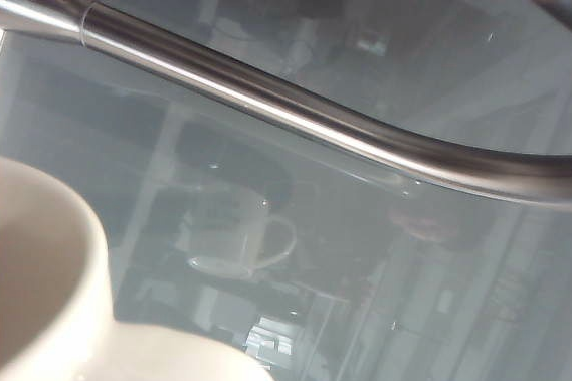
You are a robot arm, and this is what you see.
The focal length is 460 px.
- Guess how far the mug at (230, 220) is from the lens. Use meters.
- 0.329 meters
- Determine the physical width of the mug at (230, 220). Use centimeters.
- 7.8 centimeters
